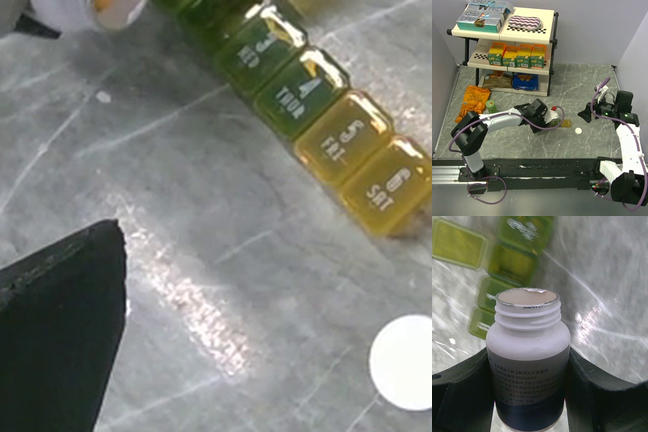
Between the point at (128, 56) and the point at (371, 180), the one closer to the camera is the point at (371, 180).
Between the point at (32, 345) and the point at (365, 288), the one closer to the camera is the point at (32, 345).
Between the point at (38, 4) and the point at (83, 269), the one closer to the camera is the point at (83, 269).
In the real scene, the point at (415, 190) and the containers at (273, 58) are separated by 0.09 m, point to point.
